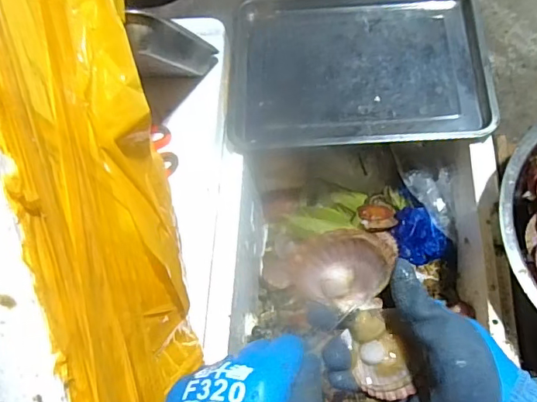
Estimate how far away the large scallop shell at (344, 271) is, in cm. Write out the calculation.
Opposite edges: (293, 266), (394, 266)
True size ≈ 7.3 cm
Size in pixels = 394 − 293 = 101 px
Focal length ≈ 490 px
Distance = focal length × true size ÷ size in pixels = 490 × 7.3 ÷ 101 = 35.4 cm
